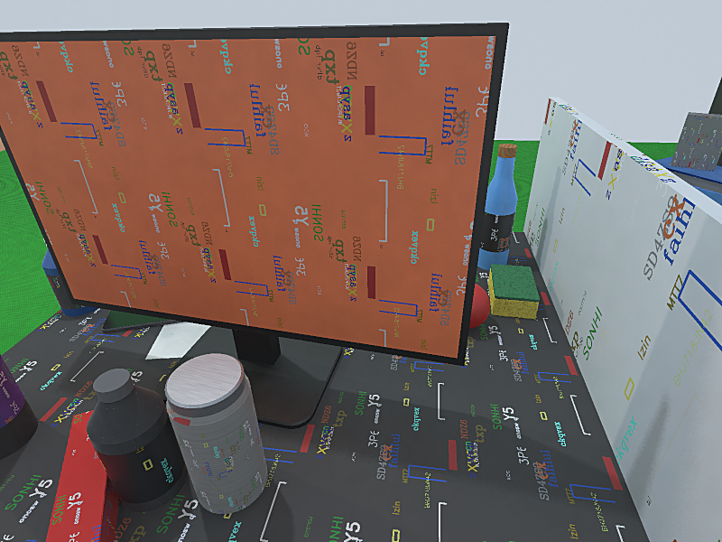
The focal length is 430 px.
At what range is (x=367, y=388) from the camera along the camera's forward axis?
578mm

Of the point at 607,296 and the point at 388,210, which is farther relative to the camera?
the point at 607,296

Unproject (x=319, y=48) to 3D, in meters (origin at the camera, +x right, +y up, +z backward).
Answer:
(-0.036, 0.193, -0.376)

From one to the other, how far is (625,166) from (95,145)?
0.60 metres

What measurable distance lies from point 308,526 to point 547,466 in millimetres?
262

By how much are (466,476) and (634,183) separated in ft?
1.20

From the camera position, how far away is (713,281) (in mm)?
337

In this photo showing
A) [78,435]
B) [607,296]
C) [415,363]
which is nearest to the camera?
[78,435]

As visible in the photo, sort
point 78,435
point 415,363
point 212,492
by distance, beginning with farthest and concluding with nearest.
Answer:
point 415,363, point 78,435, point 212,492

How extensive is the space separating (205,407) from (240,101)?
0.28 m

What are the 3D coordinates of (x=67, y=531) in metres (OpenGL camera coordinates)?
(-0.260, -0.230, -0.384)

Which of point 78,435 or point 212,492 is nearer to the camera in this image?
point 212,492

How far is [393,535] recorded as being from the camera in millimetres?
414

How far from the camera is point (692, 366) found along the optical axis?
35.7cm

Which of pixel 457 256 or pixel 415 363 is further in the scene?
pixel 415 363

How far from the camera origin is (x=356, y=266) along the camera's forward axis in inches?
18.80

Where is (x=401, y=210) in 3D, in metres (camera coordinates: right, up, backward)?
(0.040, 0.060, -0.431)

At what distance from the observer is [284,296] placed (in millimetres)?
525

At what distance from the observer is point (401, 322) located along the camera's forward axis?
0.50 m

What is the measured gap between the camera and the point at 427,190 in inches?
16.29

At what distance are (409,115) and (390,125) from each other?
1.9 centimetres

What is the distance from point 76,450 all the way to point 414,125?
477 millimetres

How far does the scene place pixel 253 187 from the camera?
18.17 inches
